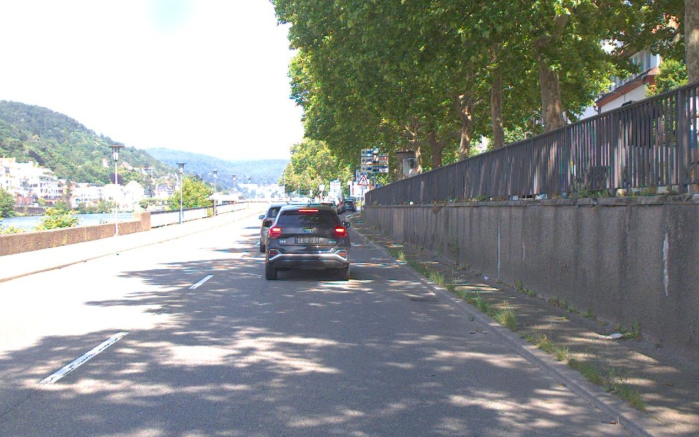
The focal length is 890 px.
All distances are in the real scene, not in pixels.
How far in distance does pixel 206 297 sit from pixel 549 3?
10.2 metres

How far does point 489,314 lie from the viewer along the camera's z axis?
11752 mm

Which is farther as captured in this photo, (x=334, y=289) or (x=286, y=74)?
(x=286, y=74)

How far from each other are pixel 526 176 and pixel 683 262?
698 centimetres

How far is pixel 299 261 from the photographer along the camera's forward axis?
58.7 feet

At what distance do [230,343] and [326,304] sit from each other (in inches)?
168

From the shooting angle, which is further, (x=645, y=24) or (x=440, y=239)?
(x=645, y=24)

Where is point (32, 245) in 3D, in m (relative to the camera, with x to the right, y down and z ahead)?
(-10.91, 0.87, 30.45)

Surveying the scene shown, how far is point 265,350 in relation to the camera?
379 inches

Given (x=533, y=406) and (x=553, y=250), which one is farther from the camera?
(x=553, y=250)

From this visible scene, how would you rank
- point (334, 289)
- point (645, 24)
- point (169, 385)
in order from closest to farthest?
point (169, 385), point (334, 289), point (645, 24)

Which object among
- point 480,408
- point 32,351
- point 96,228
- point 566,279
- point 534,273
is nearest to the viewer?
point 480,408

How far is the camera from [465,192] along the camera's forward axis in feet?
70.9

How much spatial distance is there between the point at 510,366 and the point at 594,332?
1724 millimetres

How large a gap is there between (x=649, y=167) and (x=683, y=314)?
1956mm

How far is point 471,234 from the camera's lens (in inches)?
782

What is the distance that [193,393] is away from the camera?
7.33m

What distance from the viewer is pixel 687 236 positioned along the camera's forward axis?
832 cm

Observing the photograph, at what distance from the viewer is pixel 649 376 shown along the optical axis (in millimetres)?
7471

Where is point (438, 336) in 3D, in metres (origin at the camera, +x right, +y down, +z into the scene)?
(1.08, 1.35, 10.80)

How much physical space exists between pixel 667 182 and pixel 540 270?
184 inches

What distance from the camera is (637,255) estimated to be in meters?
9.62

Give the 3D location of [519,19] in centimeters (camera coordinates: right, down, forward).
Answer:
(377, -421, 1979)
